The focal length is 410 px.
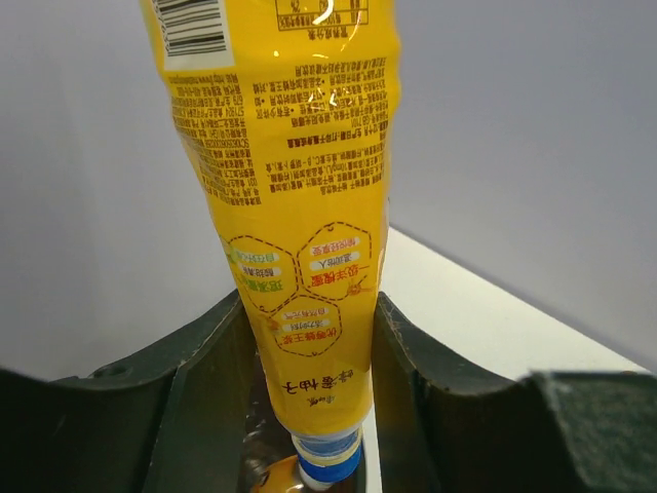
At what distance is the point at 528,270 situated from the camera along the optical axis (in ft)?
2.136

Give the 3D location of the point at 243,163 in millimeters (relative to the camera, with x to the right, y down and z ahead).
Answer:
(-16, -17, 79)

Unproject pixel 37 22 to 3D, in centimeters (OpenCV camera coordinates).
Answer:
(-15.6, -12.4, 21.6)

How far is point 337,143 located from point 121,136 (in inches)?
10.77

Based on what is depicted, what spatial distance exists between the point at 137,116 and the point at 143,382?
0.952ft

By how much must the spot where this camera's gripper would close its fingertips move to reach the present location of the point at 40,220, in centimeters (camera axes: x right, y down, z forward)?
(-19.2, -3.8, 12.5)

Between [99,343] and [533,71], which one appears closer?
[99,343]

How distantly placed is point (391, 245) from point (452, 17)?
1.229 ft

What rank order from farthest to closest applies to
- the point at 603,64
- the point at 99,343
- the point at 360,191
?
the point at 603,64, the point at 99,343, the point at 360,191

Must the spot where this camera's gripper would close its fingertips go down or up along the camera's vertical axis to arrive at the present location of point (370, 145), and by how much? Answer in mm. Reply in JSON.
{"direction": "up", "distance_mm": 40}

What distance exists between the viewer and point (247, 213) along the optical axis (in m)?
0.087

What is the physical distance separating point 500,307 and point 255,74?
2.259 ft

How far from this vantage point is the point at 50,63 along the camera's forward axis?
232mm

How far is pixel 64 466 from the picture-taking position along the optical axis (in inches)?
1.77

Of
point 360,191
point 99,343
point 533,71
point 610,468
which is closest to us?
point 610,468

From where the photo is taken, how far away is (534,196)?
566mm

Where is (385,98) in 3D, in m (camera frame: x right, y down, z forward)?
(0.012, -0.031, 0.082)

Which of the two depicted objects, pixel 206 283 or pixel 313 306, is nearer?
pixel 313 306

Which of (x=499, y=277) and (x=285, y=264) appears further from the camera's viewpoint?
(x=499, y=277)

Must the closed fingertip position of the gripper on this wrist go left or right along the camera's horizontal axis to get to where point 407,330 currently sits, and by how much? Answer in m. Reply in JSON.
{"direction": "right", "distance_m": 0.025}

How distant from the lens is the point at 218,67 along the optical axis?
2.77 inches

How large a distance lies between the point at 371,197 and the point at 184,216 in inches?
13.87

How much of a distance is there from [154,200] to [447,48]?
0.399 metres

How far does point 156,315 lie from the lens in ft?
1.498

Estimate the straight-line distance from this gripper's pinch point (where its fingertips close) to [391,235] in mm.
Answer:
618

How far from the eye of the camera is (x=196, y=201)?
1.367ft

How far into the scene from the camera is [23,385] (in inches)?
1.52
